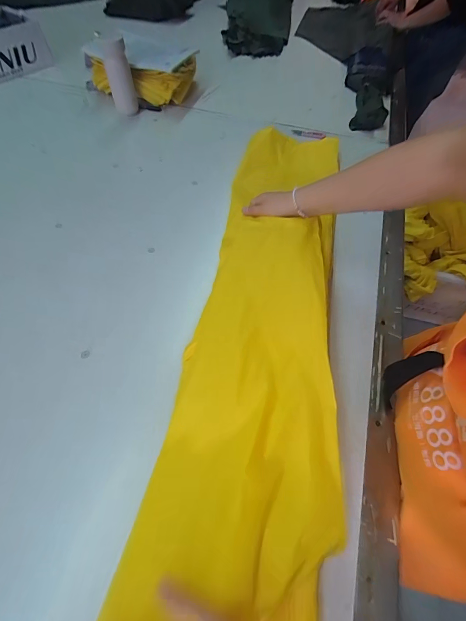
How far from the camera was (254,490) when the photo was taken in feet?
1.014

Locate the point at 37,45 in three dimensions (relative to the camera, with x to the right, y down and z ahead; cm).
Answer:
(-65.7, -89.0, 97.7)

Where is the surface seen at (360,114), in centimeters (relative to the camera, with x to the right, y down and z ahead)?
(37.8, -58.2, 86.5)

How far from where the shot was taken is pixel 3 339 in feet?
1.831

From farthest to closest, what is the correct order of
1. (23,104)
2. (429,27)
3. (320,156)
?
(429,27)
(23,104)
(320,156)

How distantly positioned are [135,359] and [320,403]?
1.493 ft

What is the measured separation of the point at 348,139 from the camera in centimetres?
87.0

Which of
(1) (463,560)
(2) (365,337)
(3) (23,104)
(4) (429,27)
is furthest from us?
(4) (429,27)

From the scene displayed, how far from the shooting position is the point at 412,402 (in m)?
0.374

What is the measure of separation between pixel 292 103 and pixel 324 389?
1135 mm

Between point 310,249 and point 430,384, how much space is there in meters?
0.236

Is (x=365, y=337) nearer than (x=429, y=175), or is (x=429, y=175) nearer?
(x=429, y=175)

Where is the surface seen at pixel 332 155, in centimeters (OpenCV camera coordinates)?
(26.8, -41.5, 78.1)

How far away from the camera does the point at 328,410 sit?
0.355m

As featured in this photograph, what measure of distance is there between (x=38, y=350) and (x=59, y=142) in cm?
67.4

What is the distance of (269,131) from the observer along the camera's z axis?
0.748 meters

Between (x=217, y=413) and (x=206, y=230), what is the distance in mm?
687

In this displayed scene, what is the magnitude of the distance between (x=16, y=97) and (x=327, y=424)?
1.321 metres

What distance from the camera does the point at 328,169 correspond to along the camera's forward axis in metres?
0.799

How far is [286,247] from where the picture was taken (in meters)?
0.427

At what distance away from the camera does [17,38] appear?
937 mm

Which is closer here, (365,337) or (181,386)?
(181,386)

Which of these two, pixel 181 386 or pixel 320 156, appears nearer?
pixel 181 386
